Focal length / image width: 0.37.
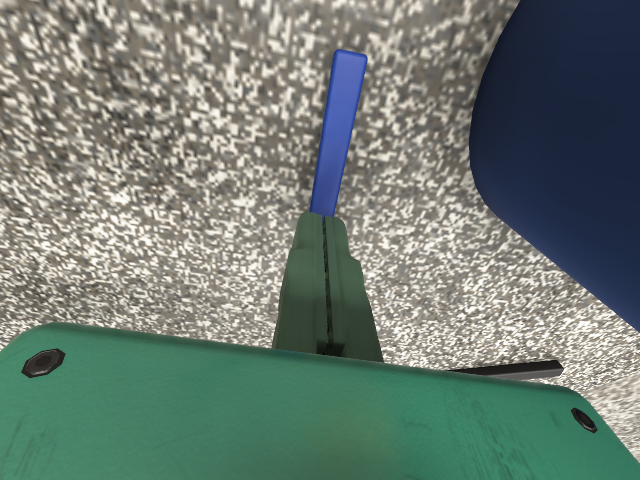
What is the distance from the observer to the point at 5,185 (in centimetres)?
14.0

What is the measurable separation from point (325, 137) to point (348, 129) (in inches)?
0.43

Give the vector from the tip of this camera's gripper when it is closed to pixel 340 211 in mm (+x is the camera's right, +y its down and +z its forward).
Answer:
(13, -3, 6)

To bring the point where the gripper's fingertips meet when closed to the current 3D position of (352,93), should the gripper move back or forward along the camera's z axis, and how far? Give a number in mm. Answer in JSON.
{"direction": "back", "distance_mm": 37}

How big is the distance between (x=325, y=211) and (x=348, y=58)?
0.069 meters

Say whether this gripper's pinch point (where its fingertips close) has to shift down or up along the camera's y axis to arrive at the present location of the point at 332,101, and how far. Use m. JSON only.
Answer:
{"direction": "up", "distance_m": 0.046}

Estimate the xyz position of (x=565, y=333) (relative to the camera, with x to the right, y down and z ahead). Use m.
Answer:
(0.210, 0.080, 0.219)

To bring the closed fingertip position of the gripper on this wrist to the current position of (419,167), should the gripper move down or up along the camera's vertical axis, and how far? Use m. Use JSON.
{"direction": "up", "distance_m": 0.025}

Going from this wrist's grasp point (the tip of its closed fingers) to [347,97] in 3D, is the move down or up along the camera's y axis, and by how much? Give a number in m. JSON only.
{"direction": "up", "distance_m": 0.047}

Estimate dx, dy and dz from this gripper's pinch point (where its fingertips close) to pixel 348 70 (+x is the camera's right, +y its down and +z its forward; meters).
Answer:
(0.013, -0.055, -0.041)

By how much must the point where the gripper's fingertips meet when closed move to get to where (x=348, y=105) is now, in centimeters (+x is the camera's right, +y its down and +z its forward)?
(1.4, -4.5, -3.4)

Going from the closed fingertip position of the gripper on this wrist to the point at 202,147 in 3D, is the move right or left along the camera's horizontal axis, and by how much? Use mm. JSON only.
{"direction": "left", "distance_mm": 58}

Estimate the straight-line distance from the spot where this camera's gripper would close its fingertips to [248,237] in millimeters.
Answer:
48

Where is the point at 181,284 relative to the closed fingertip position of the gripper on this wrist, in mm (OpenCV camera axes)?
(-97, 46, 36)

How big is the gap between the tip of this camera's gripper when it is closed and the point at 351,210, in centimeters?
2.1

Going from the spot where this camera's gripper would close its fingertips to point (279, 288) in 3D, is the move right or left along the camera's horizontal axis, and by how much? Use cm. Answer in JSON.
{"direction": "left", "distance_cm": 2.8}

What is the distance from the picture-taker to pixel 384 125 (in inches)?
4.93

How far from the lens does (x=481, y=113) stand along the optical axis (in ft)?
0.379

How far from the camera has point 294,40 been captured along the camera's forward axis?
0.350 feet
